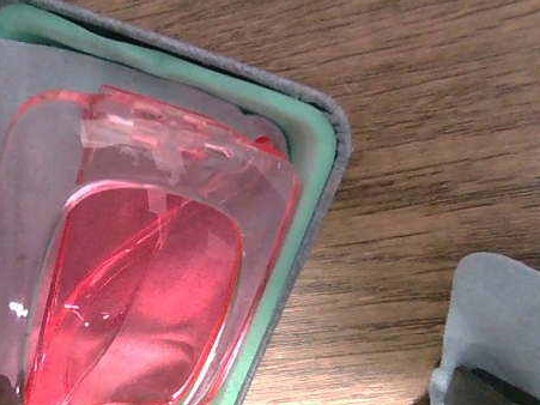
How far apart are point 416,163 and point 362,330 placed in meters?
0.036

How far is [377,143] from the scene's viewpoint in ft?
0.293

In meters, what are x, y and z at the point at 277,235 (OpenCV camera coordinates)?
(0.001, 0.006, 0.085)

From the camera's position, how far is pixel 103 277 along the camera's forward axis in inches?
3.15

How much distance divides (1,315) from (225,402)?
0.047 m

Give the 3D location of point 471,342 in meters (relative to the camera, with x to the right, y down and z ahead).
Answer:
(0.039, 0.027, 0.094)

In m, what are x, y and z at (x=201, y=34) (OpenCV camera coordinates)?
(-0.013, -0.032, 0.089)

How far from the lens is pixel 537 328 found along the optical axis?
8.9cm

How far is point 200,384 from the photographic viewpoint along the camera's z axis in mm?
88

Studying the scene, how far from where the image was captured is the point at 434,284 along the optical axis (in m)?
0.094

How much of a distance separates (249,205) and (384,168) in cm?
2.7

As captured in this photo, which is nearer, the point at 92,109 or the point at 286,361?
the point at 92,109

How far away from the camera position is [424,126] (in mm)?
88

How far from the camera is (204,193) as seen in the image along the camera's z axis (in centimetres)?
8.1

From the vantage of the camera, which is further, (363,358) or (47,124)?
(363,358)

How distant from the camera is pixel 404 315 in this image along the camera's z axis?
96 mm

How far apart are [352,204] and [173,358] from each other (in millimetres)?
45

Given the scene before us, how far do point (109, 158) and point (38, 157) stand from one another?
0.46 inches

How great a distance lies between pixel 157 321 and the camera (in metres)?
0.083

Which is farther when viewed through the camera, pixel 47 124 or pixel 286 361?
pixel 286 361

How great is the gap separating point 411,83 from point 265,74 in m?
0.026
